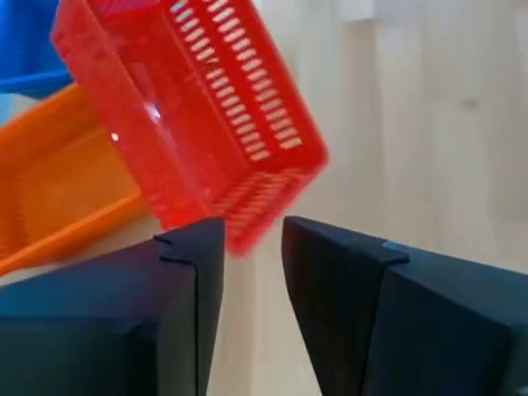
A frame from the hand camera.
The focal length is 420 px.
> Is the red basket located at (167,51) to the gripper's left or to its right?
Left.
> How distant is the orange basket located at (48,189) from the gripper fingertips?
31.7 cm.
> Up or down, and how much, to bring the fingers in line with the red basket located at (167,51) in the wrist camera picture?
3.2 cm up.
> How far must the jaws travel forward to reach the level of the red basket located at (167,51)?
19.0 cm.
